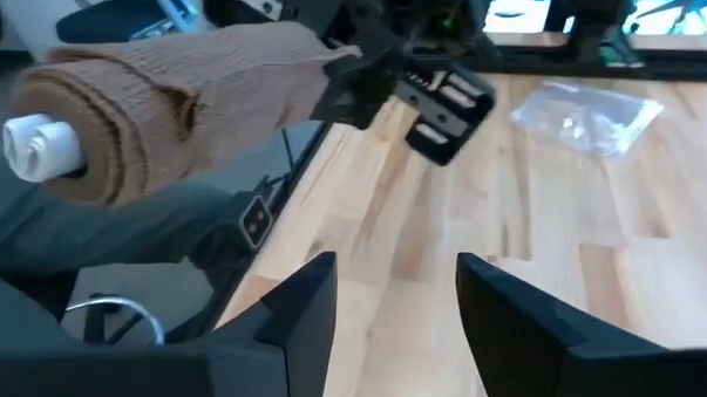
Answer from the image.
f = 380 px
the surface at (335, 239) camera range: 16.0 inches
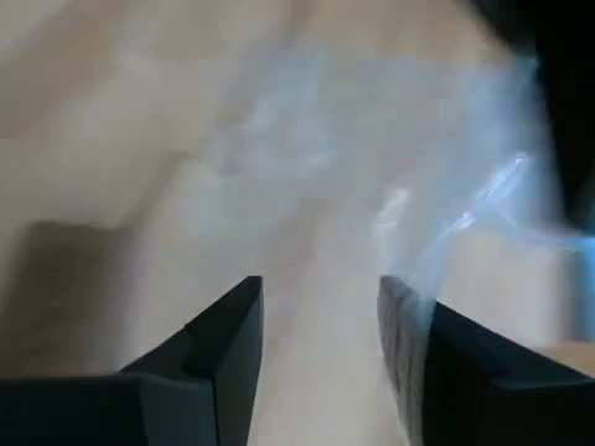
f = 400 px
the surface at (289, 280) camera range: 10.5 inches
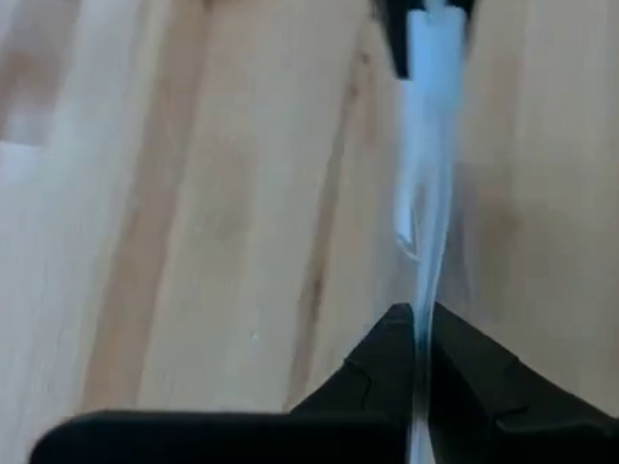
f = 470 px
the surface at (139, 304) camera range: 10.2 inches
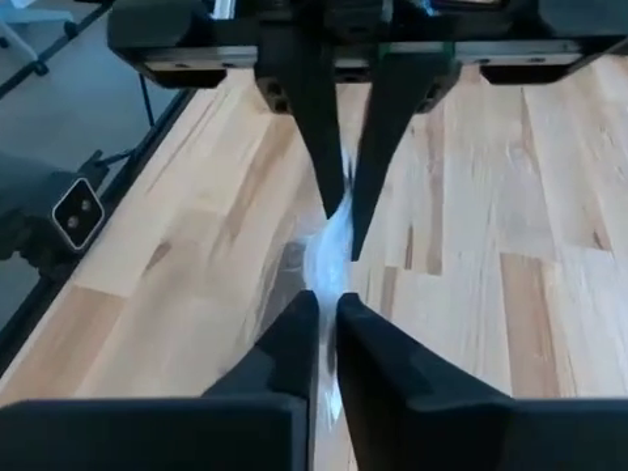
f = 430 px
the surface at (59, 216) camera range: 11.3 inches
